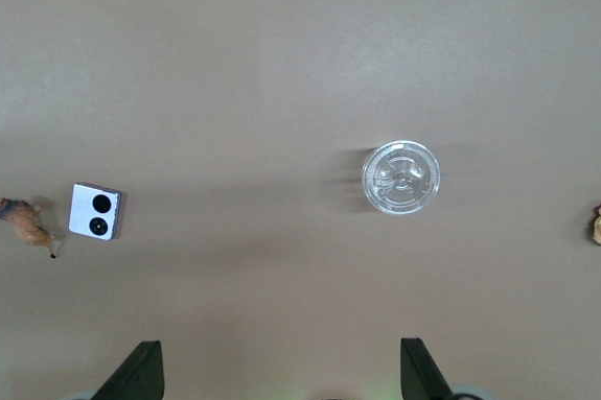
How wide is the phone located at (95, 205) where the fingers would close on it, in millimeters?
78

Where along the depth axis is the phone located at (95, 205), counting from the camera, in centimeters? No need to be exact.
66

